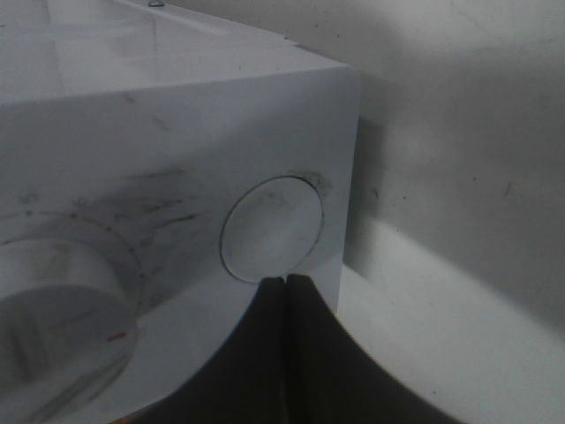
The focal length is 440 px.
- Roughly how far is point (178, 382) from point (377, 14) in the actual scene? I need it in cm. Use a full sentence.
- Measured point to point, point (178, 382) and point (377, 14) are 12.8 centimetres apart.
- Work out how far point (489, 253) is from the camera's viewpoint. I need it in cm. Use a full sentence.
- Point (489, 253) is at a depth of 12.2 centimetres.
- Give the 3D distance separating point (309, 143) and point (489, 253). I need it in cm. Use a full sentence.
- The vector from point (309, 143) to point (489, 253) has a length of 5.8 centimetres.
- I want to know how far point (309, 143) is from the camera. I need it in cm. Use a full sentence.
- Looking through the camera, point (309, 143) is about 12.4 centimetres away.
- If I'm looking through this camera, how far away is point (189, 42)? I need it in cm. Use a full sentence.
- The estimated depth of point (189, 42) from the camera is 15.1 centimetres.
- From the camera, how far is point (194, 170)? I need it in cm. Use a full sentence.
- Point (194, 170) sits 10.8 centimetres from the camera.
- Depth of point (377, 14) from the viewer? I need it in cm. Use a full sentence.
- Relative to the camera, point (377, 14) sits at a depth of 13.7 centimetres.
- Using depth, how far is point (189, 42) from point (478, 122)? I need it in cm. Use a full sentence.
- From point (189, 42) to point (478, 122) it is 9.6 centimetres.
